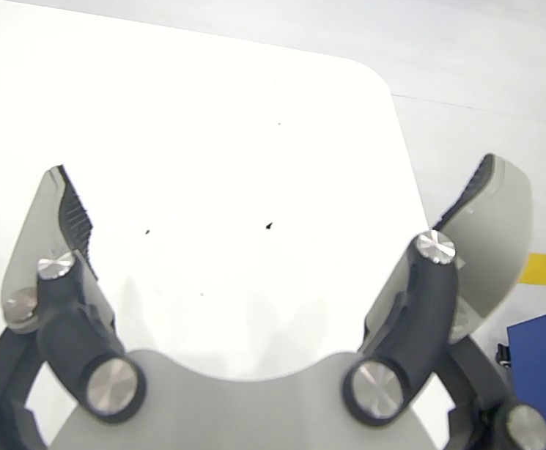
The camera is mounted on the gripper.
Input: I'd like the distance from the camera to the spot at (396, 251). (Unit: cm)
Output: 29.6 centimetres.
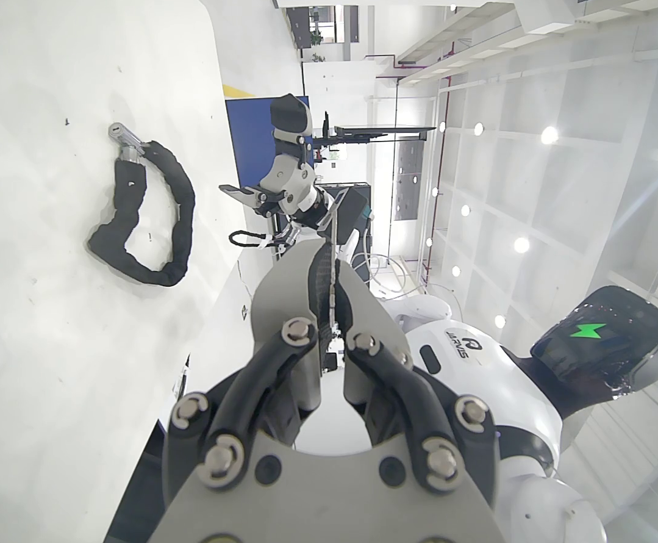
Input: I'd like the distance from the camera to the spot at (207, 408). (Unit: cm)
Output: 7.4 centimetres.
